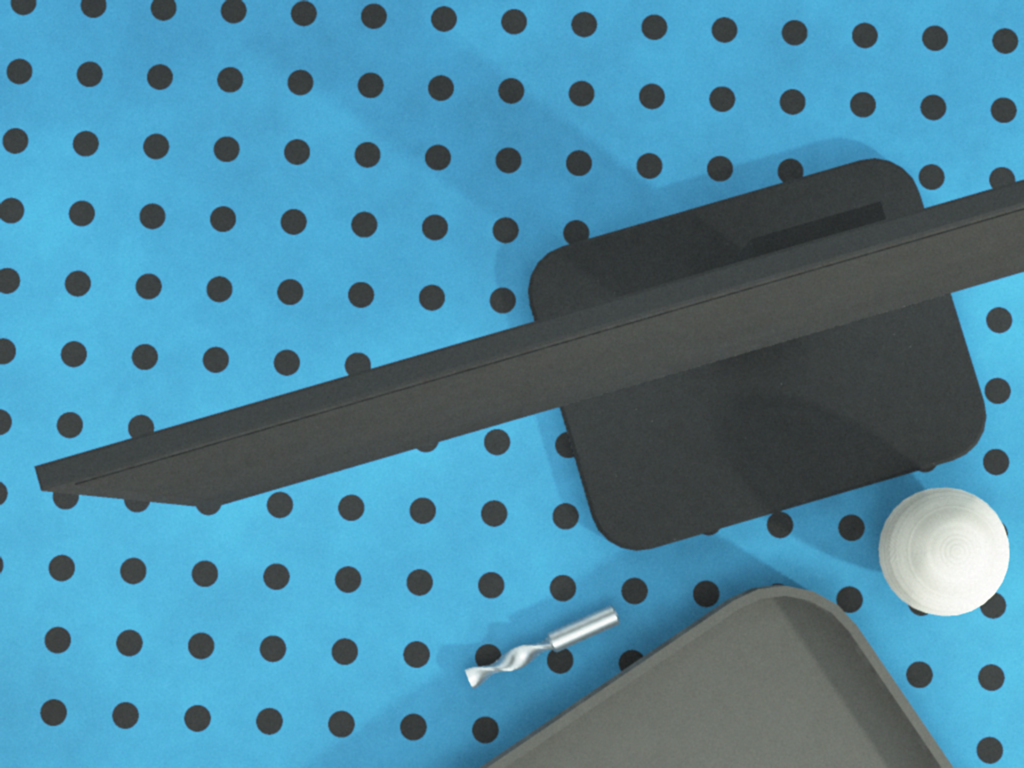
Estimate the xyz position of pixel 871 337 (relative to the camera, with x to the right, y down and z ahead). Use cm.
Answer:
(19.3, -2.5, 109.1)

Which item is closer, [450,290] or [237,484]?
[237,484]

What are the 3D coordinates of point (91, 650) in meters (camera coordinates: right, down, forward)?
(-0.226, 0.143, 1.088)

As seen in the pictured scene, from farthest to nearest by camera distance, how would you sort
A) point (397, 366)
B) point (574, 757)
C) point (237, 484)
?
1. point (574, 757)
2. point (237, 484)
3. point (397, 366)

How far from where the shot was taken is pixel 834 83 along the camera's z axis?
111.1cm

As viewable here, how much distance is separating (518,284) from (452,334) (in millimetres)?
45

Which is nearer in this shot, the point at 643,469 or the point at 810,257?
the point at 810,257

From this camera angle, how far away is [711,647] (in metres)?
1.085

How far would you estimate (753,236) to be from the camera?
109.5cm

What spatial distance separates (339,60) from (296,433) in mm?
471

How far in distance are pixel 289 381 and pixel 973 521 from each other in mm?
369

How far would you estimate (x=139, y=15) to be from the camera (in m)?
1.114

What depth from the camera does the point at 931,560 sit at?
40.47 inches

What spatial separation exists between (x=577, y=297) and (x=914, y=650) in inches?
10.32

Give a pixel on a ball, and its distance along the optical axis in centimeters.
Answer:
(943, 551), 102.6 centimeters

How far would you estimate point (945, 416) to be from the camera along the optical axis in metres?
1.087

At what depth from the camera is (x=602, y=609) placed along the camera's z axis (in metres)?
1.082

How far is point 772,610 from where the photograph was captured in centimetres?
108.6
